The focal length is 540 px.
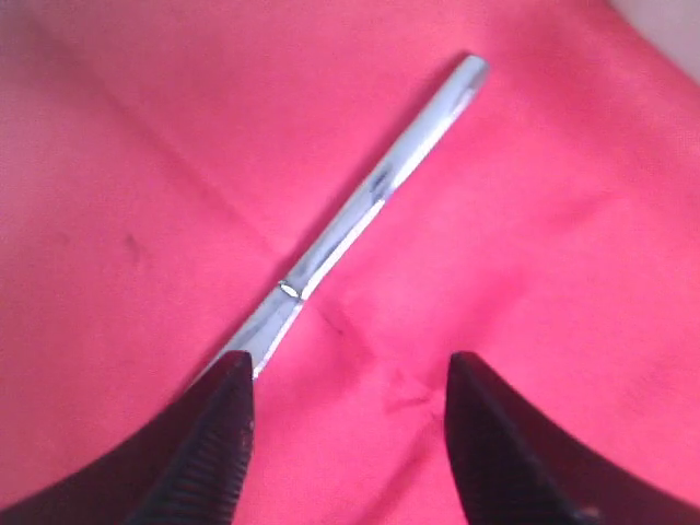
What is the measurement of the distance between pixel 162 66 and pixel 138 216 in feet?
0.188

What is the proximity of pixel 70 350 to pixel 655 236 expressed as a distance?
0.688ft

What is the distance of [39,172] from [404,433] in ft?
0.545

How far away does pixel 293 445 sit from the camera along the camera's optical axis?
0.189 m

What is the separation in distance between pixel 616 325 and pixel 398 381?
0.245ft

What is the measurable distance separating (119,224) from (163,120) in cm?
4.2

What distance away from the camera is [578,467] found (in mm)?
74

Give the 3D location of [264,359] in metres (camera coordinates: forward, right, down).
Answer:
(0.192, -0.030, 0.042)

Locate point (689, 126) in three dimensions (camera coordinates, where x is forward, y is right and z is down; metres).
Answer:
(0.181, 0.113, -0.039)

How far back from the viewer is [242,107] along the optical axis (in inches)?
7.88

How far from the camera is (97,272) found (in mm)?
202

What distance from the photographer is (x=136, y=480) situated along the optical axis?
0.069 metres

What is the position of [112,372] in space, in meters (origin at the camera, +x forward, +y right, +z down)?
(0.199, -0.086, 0.048)

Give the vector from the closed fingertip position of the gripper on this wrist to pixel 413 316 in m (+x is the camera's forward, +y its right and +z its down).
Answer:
(0.068, 0.022, -0.008)

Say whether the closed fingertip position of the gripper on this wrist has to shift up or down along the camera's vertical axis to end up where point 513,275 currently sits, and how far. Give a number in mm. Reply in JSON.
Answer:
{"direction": "up", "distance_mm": 23}

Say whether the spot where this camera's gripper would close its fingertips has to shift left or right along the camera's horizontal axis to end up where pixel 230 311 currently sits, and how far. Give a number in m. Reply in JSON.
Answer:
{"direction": "left", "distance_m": 0.044}

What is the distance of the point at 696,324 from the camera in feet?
0.581

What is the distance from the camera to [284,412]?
191mm

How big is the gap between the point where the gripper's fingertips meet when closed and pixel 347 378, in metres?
0.071

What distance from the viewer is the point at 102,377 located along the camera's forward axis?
0.653 feet

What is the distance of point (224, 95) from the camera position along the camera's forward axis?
20.1cm

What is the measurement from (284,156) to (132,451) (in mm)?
134

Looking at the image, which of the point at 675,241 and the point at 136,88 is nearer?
the point at 675,241
